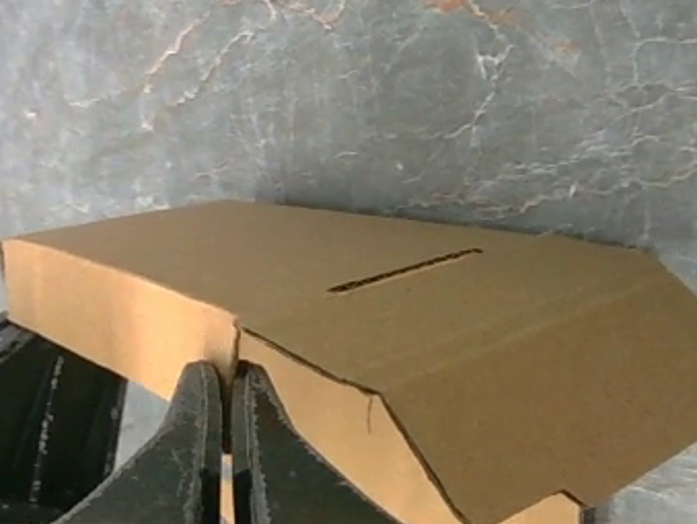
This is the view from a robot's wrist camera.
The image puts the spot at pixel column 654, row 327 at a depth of 147 millimetres.
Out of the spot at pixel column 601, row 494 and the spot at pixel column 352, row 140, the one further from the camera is the spot at pixel column 352, row 140.
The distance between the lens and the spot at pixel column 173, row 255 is 188 millimetres.
